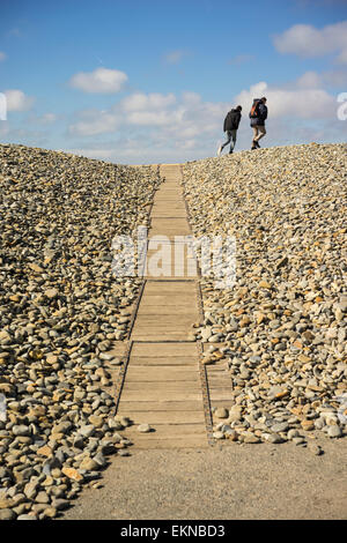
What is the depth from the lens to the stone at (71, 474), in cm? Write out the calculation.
Opposite edges: (62, 469), (83, 478)
Actual span across the view ≈ 19.5 cm
Span in the image = √((83 - 62)² + (478 - 469)²) = 23 px
Focal length ≈ 470 px
Distance from the camera = focal length · actual span / span in the image = 470 · 19.5 / 23 = 398.5 cm
